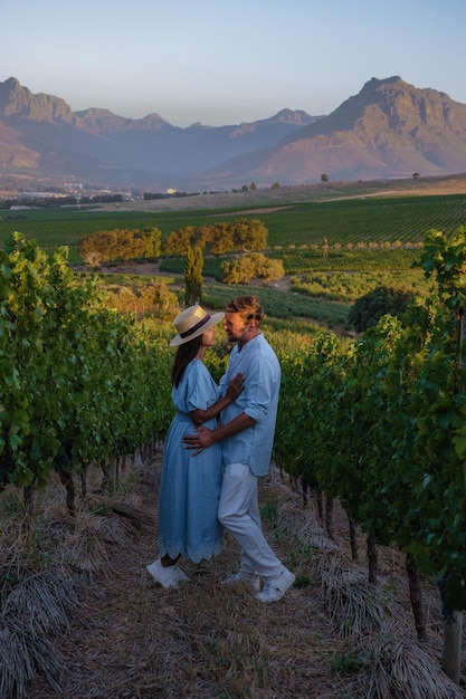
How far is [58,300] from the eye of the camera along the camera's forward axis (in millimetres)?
6164

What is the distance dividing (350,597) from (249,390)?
1608 mm

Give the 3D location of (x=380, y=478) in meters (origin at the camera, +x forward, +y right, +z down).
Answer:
(5.54, 1.12, 0.98)

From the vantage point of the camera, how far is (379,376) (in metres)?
5.63

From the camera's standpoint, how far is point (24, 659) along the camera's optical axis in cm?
397

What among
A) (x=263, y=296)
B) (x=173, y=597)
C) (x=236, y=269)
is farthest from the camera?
(x=236, y=269)

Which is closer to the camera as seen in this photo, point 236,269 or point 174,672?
point 174,672

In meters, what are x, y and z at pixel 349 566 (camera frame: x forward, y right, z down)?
(5.99, 0.96, 1.79)

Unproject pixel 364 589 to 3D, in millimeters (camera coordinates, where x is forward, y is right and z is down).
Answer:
(5094, 923, 1678)

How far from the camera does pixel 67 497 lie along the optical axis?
20.3 feet

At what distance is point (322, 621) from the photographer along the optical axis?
4848mm

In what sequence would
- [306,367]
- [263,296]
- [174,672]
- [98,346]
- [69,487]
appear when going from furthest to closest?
[263,296] → [306,367] → [98,346] → [69,487] → [174,672]

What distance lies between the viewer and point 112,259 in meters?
77.4

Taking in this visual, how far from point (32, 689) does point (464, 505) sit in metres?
2.48

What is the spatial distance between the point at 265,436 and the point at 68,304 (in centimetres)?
236

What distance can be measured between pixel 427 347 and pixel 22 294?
287 centimetres

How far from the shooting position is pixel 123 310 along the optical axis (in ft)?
147

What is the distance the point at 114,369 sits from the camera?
8625mm

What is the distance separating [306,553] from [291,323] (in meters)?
37.7

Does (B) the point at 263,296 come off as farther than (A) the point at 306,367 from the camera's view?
Yes

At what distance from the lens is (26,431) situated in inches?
175

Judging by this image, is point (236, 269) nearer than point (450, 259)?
No

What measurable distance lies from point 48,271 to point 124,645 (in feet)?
10.3
